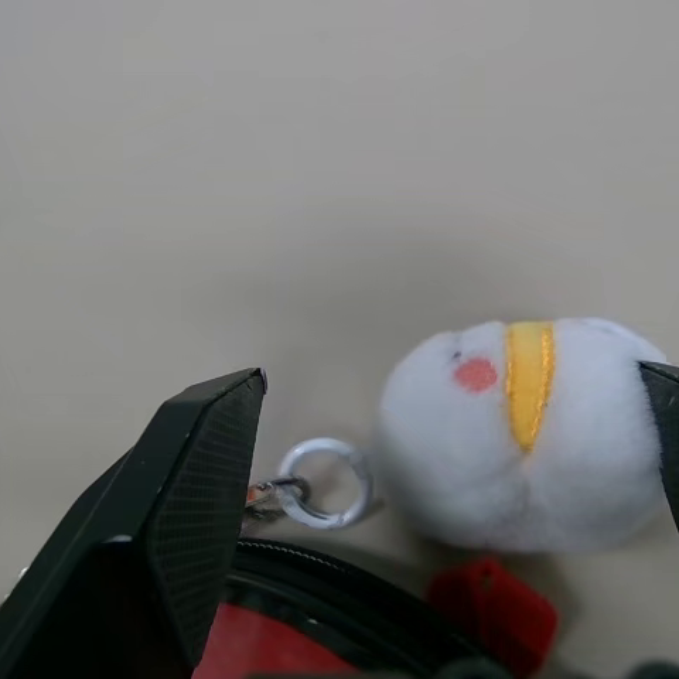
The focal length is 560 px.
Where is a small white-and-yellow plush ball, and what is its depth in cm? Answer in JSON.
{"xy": [524, 433], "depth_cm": 9.4}
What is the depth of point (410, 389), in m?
0.102
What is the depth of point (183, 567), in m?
0.065
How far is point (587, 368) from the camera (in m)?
0.096
